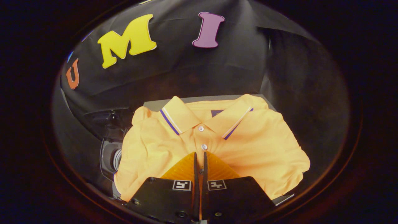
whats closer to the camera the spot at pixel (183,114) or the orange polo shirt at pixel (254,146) The orange polo shirt at pixel (254,146) is nearer.
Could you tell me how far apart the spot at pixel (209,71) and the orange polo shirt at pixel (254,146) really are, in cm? Somewhere around 54 cm.
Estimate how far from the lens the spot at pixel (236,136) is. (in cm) It's 16 cm away.
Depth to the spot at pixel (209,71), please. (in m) 0.55 m or so.
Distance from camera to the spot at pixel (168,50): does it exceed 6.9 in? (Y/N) Y.
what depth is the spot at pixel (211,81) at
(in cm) Somewhere near 61 cm.
